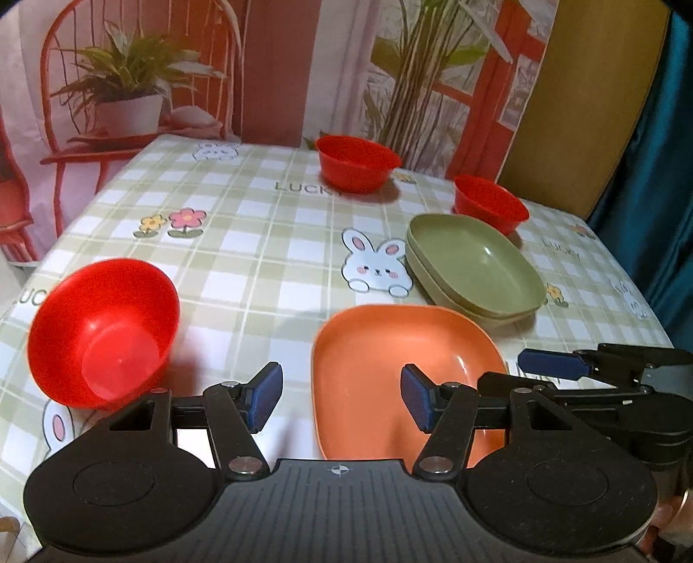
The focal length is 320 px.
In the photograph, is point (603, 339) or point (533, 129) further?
point (533, 129)

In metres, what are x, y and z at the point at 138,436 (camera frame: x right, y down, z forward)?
(-0.048, 0.035, 0.061)

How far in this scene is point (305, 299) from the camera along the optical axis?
0.259 m

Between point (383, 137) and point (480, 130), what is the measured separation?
173mm

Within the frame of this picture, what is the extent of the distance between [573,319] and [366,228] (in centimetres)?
26.7

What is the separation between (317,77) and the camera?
16.57 inches

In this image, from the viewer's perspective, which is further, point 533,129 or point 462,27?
point 533,129

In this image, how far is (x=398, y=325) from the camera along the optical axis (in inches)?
9.31

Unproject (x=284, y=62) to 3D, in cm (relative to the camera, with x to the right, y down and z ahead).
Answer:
(-8.2, -34.8, 39.5)

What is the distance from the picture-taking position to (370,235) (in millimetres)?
335

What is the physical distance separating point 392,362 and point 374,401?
0.033 meters

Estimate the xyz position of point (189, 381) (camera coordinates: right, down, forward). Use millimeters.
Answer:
(-97, 58, 190)

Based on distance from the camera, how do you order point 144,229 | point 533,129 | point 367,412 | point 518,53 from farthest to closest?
1. point 533,129
2. point 518,53
3. point 144,229
4. point 367,412

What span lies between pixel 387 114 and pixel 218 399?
516 millimetres

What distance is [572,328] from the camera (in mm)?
294

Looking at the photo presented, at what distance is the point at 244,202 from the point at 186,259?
10.6 cm

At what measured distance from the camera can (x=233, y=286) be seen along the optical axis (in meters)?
0.253

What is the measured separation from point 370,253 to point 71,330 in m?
0.269

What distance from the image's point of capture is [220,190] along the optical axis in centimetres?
34.8

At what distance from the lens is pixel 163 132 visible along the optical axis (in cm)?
46.7

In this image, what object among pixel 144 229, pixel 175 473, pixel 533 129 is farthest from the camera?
pixel 533 129

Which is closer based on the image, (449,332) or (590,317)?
(449,332)

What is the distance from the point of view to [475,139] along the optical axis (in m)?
0.486
